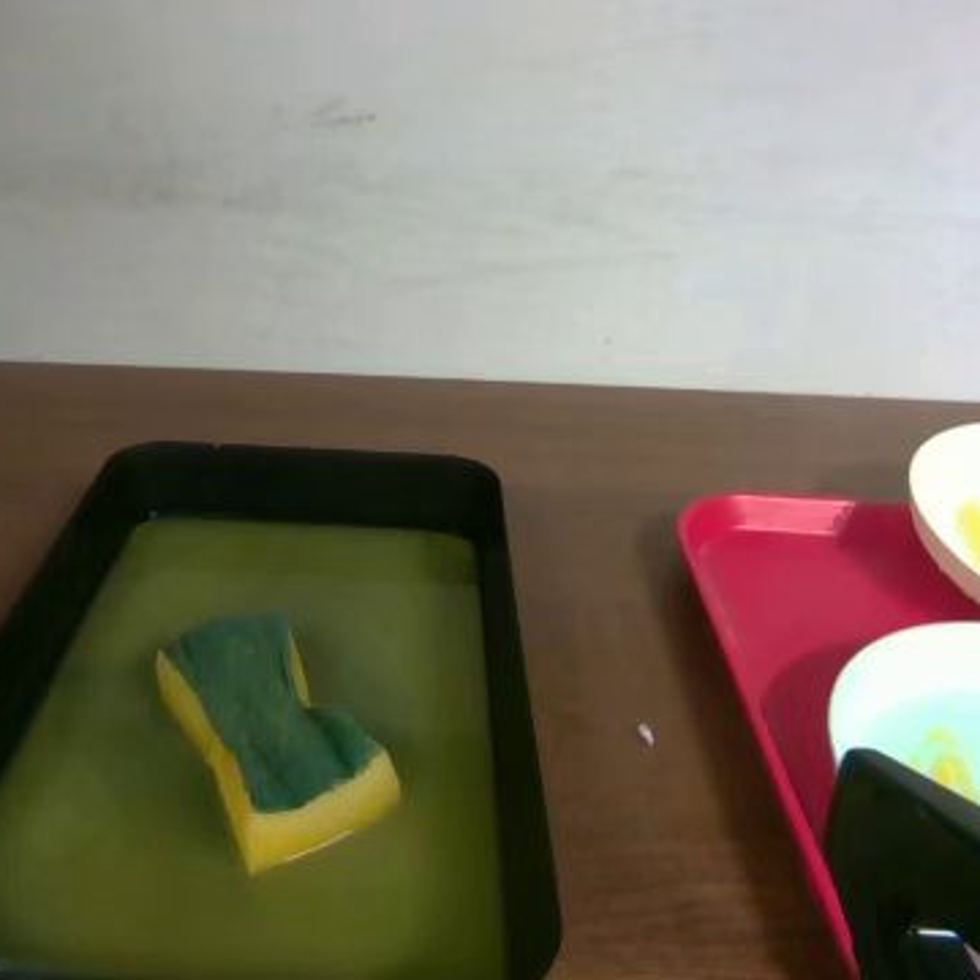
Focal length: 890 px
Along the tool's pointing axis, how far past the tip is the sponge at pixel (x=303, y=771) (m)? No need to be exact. 0.14 m
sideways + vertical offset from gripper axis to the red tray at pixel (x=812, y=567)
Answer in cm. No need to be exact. right: 20 cm, down: 15 cm
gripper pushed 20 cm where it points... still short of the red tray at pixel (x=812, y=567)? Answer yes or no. yes
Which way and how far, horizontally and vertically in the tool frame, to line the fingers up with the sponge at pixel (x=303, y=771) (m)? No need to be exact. left: 0.03 m, down: 0.13 m
